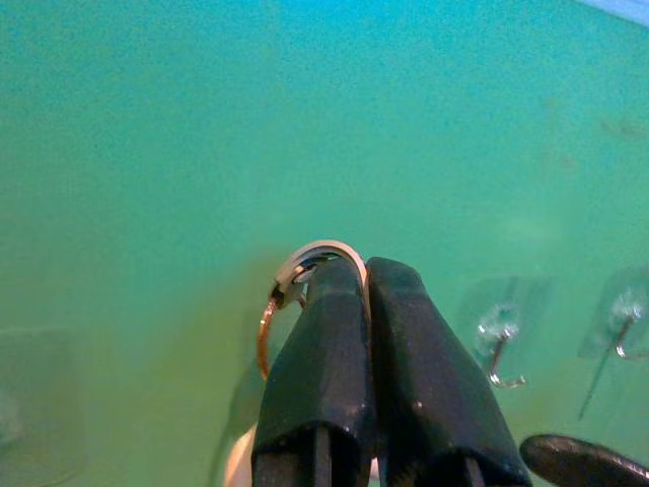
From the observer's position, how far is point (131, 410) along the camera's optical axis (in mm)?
130

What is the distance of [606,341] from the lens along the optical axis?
232 millimetres

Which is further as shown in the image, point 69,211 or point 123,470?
point 123,470

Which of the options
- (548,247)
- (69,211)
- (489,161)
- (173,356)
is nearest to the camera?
(69,211)

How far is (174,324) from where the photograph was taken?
12.5cm

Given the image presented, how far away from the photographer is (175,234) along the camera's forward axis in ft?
0.38

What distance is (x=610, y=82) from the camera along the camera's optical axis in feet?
0.53

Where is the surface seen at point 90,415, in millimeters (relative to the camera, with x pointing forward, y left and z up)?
(126, 73, -53)

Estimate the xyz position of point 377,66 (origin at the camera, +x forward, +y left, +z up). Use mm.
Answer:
(122, -15, 52)

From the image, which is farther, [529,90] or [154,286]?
[529,90]

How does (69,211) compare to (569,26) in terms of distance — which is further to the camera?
(569,26)

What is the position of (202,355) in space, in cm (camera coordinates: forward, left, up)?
(13.2, 4.0, -3.6)

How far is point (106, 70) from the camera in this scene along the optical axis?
0.10m

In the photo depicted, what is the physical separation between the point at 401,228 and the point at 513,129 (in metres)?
0.06

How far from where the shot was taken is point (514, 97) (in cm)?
14.5

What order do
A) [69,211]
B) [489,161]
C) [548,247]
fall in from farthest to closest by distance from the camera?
[548,247] → [489,161] → [69,211]

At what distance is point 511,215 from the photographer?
16.6 centimetres

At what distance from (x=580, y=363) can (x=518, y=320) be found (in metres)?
0.07

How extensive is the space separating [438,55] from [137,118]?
0.295ft

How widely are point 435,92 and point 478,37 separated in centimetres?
2.2

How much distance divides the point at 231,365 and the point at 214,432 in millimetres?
29

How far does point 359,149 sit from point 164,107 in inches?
2.24

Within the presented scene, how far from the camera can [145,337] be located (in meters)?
0.12
